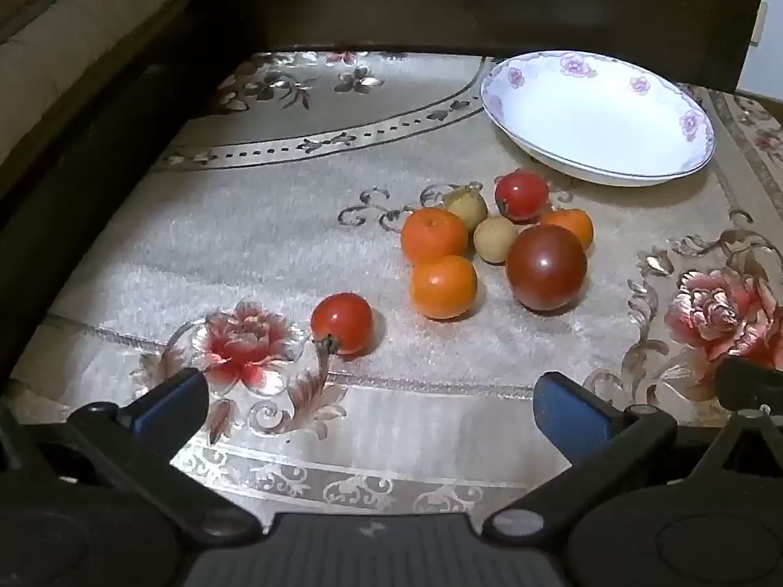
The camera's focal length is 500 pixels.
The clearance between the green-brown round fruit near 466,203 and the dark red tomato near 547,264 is 38mm.
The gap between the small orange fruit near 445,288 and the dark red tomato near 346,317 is 21mm.
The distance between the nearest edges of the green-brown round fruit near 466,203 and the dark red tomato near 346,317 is 79mm.
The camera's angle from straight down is 40°.
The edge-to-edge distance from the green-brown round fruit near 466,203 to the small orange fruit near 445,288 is 38mm.
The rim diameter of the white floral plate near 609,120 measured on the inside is 167mm.
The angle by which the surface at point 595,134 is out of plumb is 87°.
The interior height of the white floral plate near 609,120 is 28mm.
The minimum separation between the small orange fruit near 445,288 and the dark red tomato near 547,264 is 16mm.
